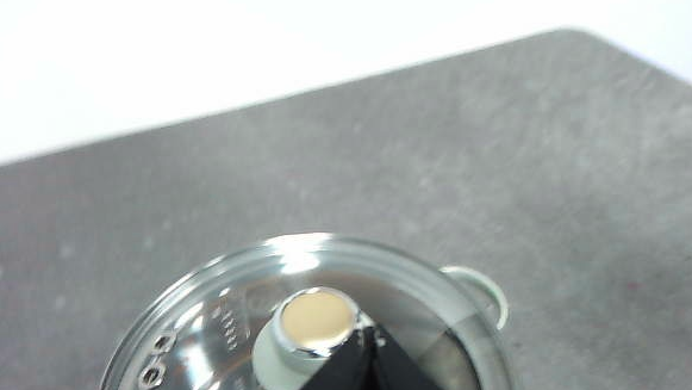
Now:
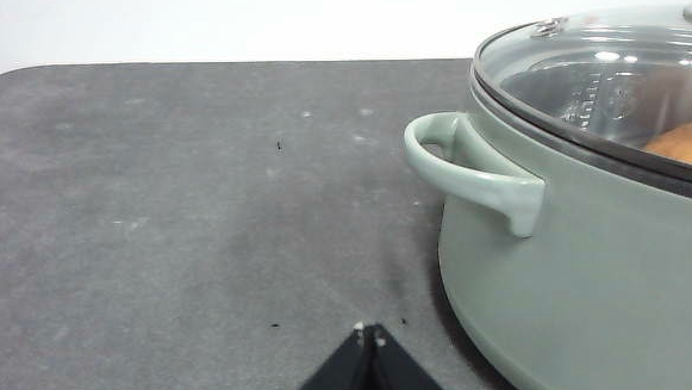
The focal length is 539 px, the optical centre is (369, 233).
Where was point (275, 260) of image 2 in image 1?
out of view
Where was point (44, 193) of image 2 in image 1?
out of view
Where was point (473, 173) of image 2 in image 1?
out of view
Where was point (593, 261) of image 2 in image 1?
out of view
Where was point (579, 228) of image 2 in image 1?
out of view
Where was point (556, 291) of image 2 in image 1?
out of view
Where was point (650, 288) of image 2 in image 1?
out of view
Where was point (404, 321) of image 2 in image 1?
out of view
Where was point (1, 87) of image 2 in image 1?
out of view
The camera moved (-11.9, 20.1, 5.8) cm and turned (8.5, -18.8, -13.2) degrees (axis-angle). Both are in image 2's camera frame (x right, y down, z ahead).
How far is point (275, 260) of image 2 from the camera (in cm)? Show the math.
Match in image 1: out of view, so can't triangulate
Depth by eye: about 35.3 cm
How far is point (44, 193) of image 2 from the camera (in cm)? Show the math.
Match in image 1: out of view, so can't triangulate
Depth by eye: about 42.1 cm
